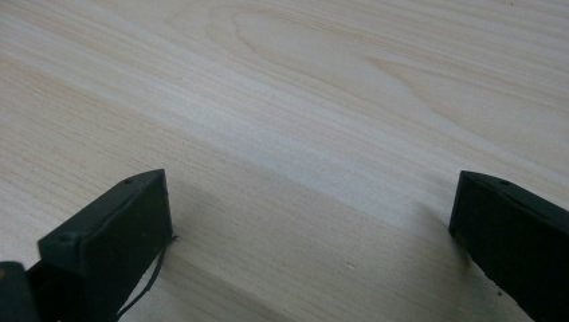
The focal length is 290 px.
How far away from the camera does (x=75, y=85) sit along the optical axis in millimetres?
127

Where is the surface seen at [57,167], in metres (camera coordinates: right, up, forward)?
(-0.085, -0.002, 0.109)

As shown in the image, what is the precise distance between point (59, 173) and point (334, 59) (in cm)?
12.2

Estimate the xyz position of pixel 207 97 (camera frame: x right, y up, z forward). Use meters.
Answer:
(-0.032, 0.028, 0.124)

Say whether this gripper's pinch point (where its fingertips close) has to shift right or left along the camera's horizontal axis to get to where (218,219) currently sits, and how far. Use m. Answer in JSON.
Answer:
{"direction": "left", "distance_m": 0.031}

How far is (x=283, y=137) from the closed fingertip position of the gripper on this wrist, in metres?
0.02

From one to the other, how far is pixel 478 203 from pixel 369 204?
34mm

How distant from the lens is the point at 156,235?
0.253 feet

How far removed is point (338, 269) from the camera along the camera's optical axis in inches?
3.64

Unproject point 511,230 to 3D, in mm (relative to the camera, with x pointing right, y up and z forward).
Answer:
(54, -16, 68)

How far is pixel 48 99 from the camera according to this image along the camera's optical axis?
12.4 cm

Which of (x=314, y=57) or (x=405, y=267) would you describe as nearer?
(x=405, y=267)

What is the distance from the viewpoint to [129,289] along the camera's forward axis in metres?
0.07

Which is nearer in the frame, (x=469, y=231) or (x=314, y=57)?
(x=469, y=231)

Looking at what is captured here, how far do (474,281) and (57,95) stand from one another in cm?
17.4

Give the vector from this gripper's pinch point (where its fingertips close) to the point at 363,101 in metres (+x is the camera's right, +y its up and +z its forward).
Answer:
(0.025, 0.034, 0.011)

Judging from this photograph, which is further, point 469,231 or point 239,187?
point 239,187

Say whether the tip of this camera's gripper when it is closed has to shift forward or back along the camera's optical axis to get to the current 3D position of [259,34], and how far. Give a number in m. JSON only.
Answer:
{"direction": "forward", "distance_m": 0.030}

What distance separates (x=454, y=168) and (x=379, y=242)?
43 mm

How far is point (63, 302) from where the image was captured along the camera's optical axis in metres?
0.06

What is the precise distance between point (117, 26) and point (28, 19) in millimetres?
46

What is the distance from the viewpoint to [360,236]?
0.10 meters

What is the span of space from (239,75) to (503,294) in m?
0.12

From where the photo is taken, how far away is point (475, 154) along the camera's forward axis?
11.2 centimetres

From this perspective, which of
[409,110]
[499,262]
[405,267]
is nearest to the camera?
[499,262]

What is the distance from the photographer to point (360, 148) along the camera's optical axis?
0.370ft

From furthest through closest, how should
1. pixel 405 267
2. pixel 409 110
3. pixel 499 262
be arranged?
1. pixel 409 110
2. pixel 405 267
3. pixel 499 262
